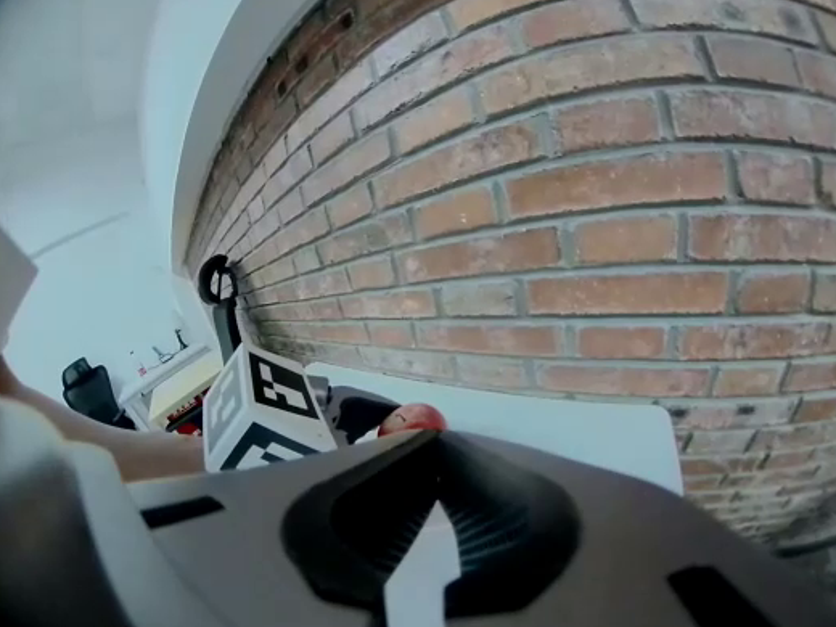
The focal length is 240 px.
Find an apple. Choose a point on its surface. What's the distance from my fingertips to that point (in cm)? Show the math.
Where the fingertips would meet: at (438, 429), depth: about 10.7 cm
Apple: at (413, 418), depth: about 23.2 cm
Forward = object depth - fingertip depth = 23.2 - 10.7 = 12.5 cm
Right of the fingertips: about -3.2 cm
Down from the fingertips: about 5.1 cm
Total distance = sqrt(forward^2 + right^2 + down^2) = sqrt(12.5^2 + (-3.2)^2 + 5.1^2) = 13.9 cm
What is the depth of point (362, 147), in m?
0.29
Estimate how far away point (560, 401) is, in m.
0.31
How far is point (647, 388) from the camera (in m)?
0.25
